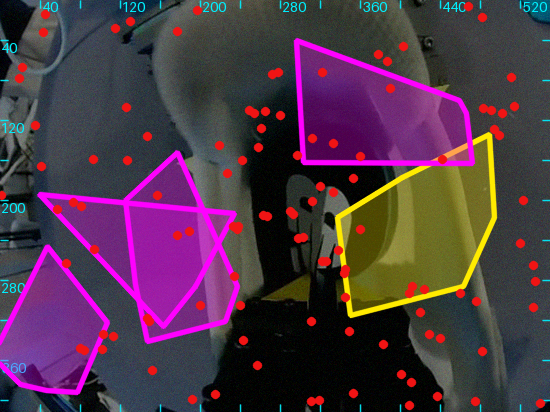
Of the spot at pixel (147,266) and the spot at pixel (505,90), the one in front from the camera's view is the spot at pixel (505,90).
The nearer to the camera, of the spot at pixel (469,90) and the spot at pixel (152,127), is the spot at pixel (469,90).
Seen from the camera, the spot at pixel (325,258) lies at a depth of 10.9cm.
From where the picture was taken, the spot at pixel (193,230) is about 16.2cm away.
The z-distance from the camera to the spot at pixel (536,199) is 10.2cm.
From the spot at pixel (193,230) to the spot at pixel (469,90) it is 20.7cm.
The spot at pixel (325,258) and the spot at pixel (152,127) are 15.3cm apart.
